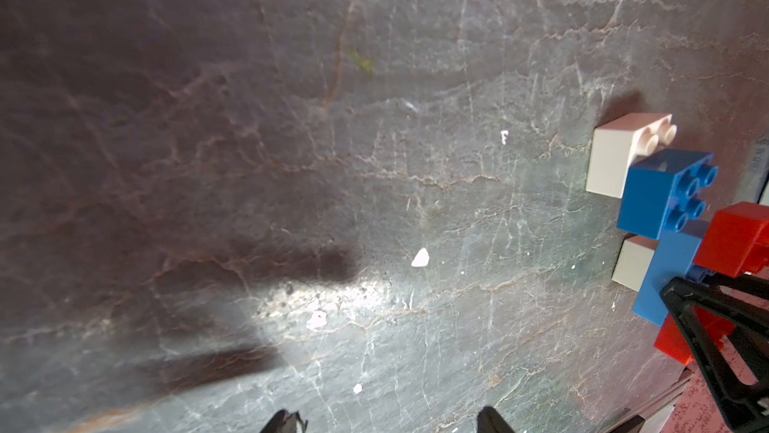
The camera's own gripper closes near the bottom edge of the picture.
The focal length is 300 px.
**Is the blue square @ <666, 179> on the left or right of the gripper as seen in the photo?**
right

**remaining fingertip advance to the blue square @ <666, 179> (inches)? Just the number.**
2.9

